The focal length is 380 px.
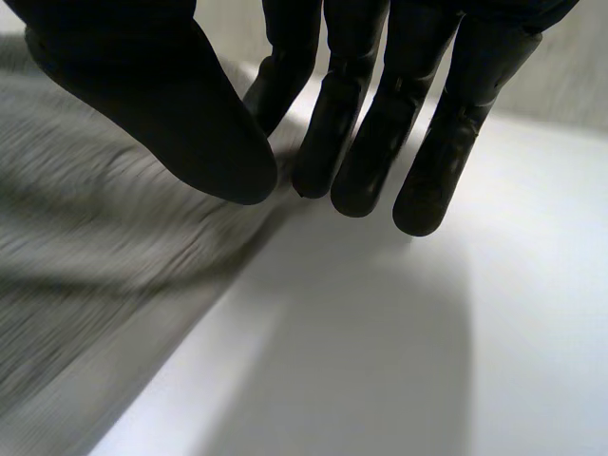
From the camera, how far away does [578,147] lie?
1.703ft

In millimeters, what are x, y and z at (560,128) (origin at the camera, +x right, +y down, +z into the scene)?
(392, -145, 561)

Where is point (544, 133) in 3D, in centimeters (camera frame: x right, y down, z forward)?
(36.0, -13.5, 54.7)

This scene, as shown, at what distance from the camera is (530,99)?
0.560 m

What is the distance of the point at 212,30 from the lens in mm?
692

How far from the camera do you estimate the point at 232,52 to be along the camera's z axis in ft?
2.285

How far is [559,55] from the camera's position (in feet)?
1.724

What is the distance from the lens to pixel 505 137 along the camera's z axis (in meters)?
0.529

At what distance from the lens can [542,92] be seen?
551 millimetres

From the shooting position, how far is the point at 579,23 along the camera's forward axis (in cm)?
50.3

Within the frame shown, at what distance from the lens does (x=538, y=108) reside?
1.846ft

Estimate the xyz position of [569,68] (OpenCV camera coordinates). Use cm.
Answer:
(38.3, -22.2, 52.7)
